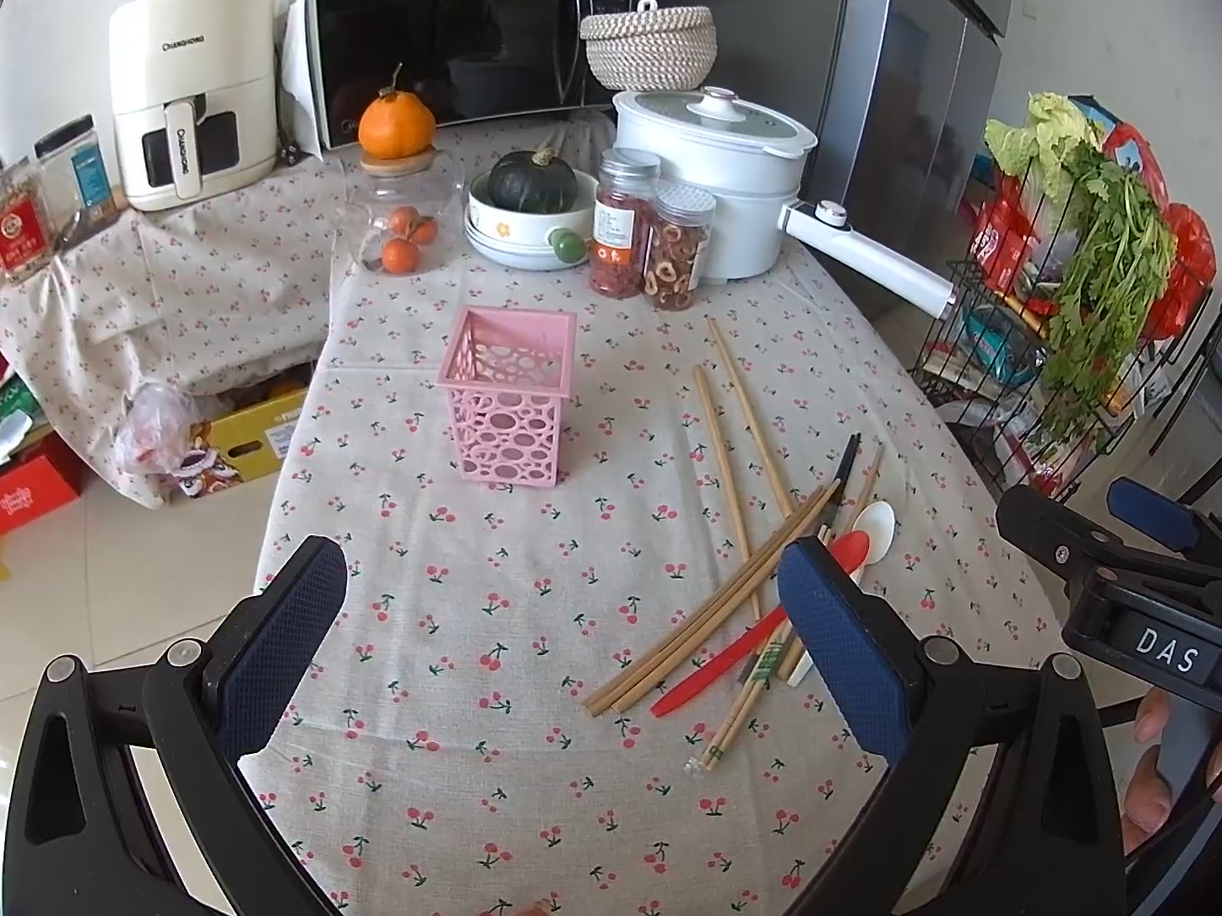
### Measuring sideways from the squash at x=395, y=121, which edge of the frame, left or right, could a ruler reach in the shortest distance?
left

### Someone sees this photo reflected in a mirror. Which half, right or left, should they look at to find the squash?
right

